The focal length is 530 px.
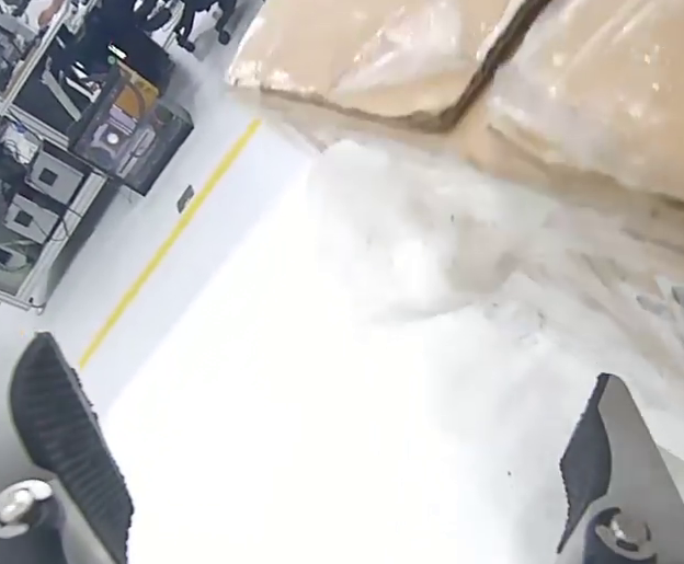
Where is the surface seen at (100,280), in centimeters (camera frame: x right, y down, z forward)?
(-127.5, -0.9, 274.9)

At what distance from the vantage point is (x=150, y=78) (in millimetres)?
3496

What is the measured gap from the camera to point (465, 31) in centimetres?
9.8

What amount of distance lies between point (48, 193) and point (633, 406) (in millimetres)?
3546

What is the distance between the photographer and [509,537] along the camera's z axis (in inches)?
8.10

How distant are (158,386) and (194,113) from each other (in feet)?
8.647

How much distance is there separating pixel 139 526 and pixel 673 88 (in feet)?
1.485

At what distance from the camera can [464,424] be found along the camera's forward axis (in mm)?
245

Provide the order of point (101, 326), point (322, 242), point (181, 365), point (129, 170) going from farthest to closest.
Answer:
point (129, 170), point (101, 326), point (181, 365), point (322, 242)

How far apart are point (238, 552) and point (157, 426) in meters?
0.177

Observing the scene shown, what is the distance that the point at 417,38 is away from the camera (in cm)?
10.8

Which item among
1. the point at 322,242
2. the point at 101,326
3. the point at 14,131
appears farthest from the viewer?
the point at 14,131

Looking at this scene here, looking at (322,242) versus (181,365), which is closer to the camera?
(322,242)

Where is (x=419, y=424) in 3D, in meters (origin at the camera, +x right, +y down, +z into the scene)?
(0.040, 0.073, 0.264)

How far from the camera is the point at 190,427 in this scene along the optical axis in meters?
0.412

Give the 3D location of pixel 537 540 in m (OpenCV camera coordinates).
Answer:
(0.079, 0.103, 0.198)

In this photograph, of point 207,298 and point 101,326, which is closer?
point 207,298

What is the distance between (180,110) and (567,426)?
292.6cm

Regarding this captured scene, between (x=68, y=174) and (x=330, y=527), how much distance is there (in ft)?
10.970

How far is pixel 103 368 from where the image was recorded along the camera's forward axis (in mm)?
2220

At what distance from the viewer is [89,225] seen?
3360 mm

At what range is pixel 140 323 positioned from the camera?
215.0 centimetres

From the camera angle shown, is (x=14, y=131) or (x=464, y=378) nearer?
(x=464, y=378)
